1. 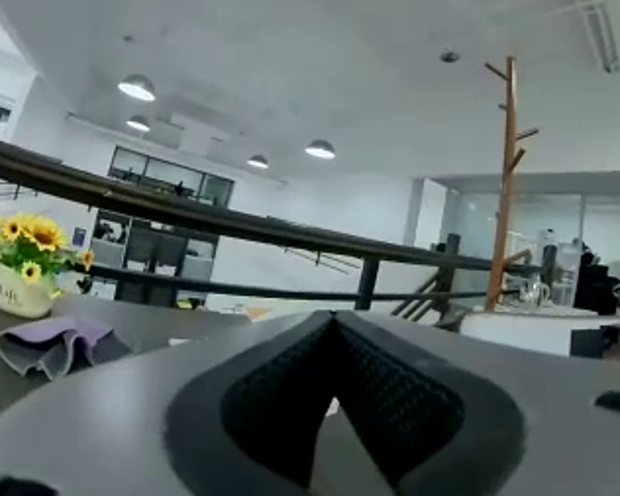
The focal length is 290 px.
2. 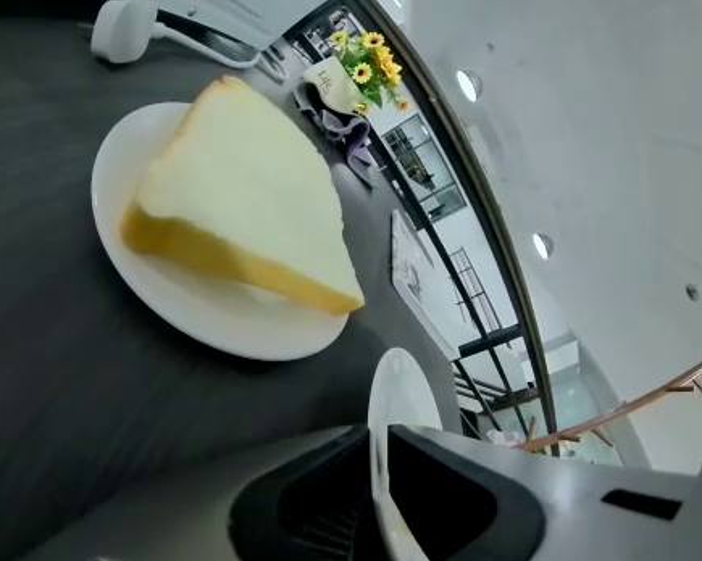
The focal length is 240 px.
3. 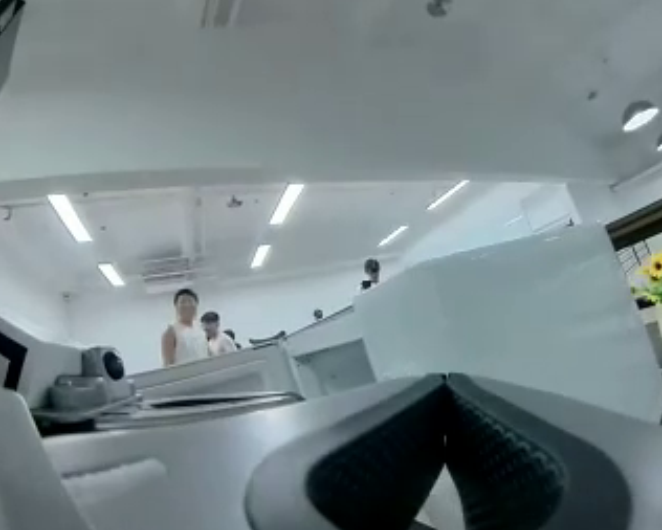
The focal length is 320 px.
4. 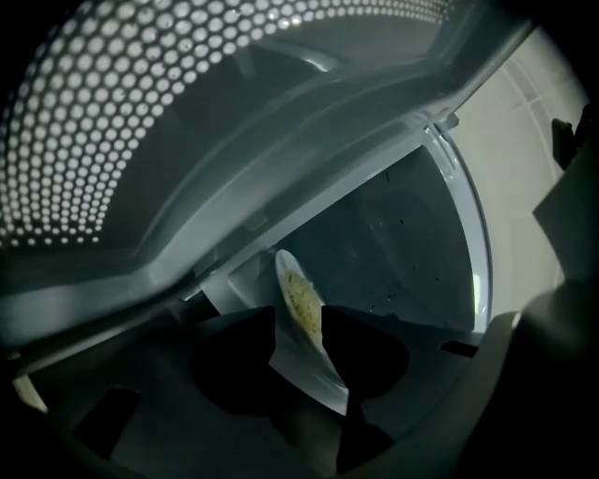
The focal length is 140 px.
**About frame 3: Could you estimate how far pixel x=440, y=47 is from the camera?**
2.79 m

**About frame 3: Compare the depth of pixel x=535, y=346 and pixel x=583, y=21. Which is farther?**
pixel x=583, y=21

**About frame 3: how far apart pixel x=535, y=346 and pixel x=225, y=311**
7.02 m

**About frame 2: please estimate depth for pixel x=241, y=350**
0.08 m

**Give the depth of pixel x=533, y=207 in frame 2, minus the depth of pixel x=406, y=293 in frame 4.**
4.30 m

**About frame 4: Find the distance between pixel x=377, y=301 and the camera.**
0.32 m

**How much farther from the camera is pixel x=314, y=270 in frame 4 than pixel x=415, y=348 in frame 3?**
0.16 m

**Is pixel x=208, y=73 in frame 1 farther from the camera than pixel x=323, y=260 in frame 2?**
yes

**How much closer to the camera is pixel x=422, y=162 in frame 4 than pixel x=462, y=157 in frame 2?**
0.57 m

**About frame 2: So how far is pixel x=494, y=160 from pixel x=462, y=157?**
6.10 m

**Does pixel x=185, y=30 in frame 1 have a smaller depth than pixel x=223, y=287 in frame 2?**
no

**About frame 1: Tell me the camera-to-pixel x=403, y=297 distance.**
1.36 m

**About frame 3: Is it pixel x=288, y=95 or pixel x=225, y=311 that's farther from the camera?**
pixel x=225, y=311

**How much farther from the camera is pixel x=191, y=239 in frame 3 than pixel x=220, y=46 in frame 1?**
2.11 m

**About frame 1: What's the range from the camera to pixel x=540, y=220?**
4.29 m

